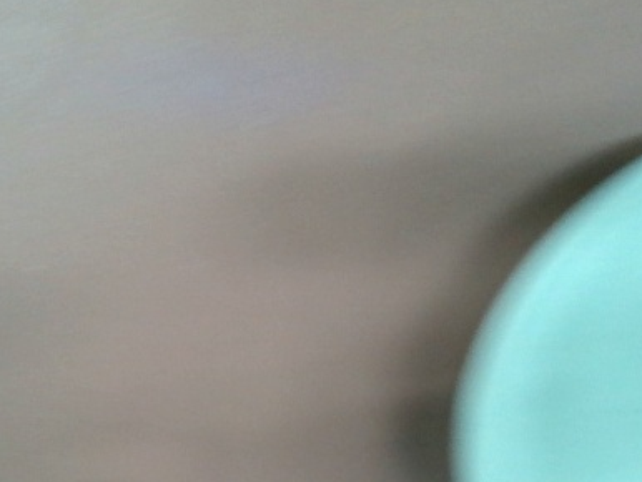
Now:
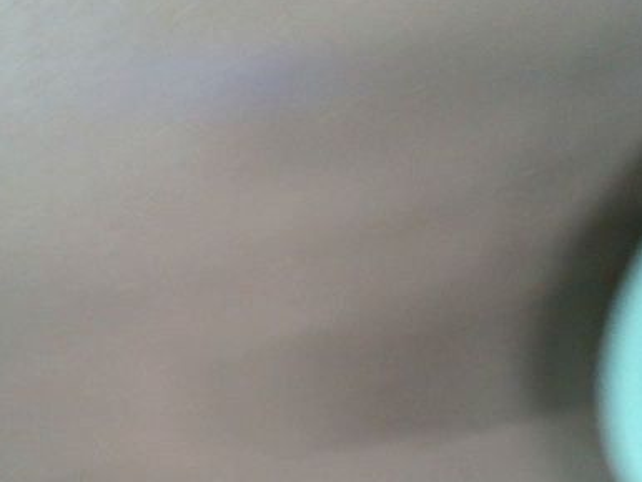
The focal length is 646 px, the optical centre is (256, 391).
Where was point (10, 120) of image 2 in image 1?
out of view
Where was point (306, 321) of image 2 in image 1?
[216, 330]
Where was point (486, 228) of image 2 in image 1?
[404, 258]
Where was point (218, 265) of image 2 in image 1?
[131, 258]
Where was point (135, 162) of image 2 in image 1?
[56, 139]
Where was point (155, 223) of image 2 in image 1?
[70, 206]
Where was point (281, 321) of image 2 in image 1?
[190, 326]
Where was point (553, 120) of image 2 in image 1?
[477, 158]
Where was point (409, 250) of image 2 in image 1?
[327, 269]
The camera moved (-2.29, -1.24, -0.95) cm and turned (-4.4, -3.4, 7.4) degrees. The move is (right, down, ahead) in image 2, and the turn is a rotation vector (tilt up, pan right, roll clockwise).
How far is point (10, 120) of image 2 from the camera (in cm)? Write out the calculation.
In image 1: out of view, so can't triangulate
Estimated depth ≈ 20.8 cm
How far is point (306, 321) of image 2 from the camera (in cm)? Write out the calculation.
In image 1: (216, 330)
Lens distortion: small
With the camera's turn undone = (216, 330) rotated by (4.4, 3.4, -7.4) degrees = (243, 283)
Disparity in x = 243 − 306 = -63 px
Pixels from centre = 243 − 256 = -13 px
Depth = (focal length × move right − pixels from centre × move ahead) / disparity = (646 × (-2.29) − (-13) × (-0.95)) / (-63) = (-1479.34 − 12.35) / (-63) = -1491.69 / (-63) = 23.7 cm
